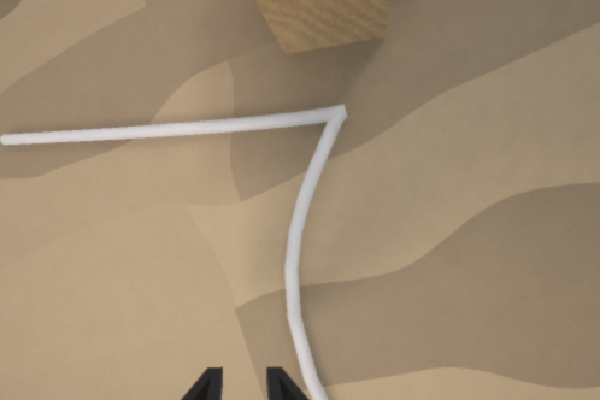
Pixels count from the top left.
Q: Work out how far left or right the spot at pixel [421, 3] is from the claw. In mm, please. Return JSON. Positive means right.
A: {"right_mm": 60}
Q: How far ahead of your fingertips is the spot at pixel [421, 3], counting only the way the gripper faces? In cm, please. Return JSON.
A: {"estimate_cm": 2.5}
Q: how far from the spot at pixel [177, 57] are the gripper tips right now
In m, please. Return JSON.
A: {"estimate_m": 0.124}
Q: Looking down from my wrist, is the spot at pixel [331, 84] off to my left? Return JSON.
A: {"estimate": false}
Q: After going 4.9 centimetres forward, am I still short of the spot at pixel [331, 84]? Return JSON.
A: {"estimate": false}
